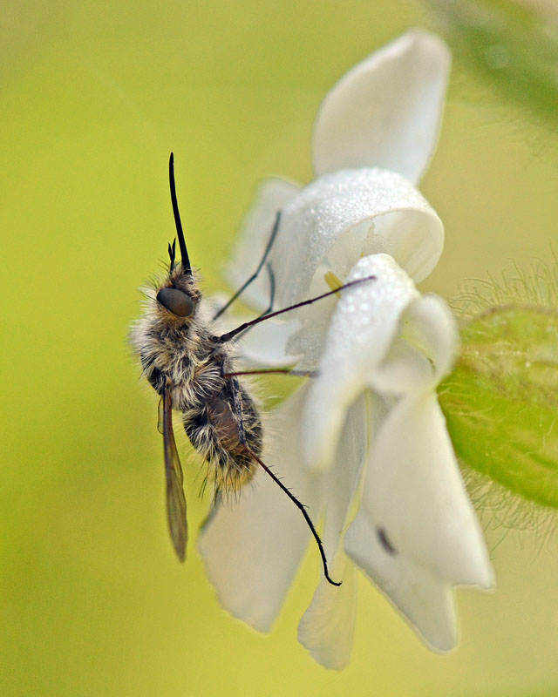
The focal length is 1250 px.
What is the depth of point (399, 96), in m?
0.057
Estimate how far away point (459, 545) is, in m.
0.043
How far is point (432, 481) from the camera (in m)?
0.043
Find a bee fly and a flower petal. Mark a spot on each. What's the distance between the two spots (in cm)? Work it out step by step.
Bee fly: at (204, 383), depth ≈ 5.5 cm
Flower petal: at (332, 599), depth ≈ 5.0 cm
Offset in the image plane ≈ 1.0 cm
Depth offset = 5.5 - 5.0 = 0.5 cm
Total distance = √(offset in the image plane² + depth offset²) = √(1.0² + 0.5²) = 1.1 cm
